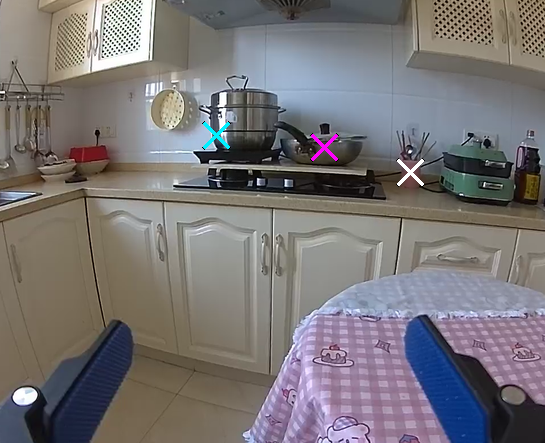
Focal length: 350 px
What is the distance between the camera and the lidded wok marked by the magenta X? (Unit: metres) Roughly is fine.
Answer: Along the camera's viewing axis, the lidded wok marked by the magenta X is 1.2 m out.
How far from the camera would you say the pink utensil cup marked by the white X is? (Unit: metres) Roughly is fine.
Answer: In camera coordinates, the pink utensil cup marked by the white X has a depth of 1.4 m.
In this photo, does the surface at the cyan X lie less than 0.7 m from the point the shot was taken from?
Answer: no
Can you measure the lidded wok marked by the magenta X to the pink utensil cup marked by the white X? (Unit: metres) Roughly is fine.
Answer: The segment joining the lidded wok marked by the magenta X and the pink utensil cup marked by the white X has a length of 0.4 m.
